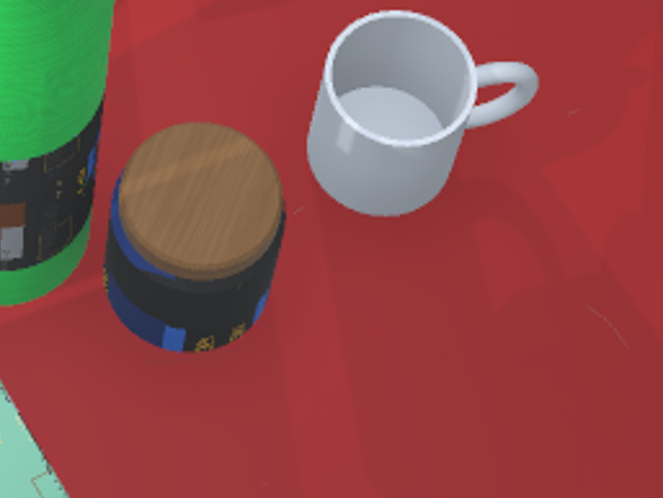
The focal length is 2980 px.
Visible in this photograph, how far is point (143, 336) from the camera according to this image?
4.554 ft

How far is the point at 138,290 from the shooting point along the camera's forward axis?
1348 mm

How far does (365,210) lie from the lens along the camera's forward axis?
4.709 ft

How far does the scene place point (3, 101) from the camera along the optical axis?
1206mm
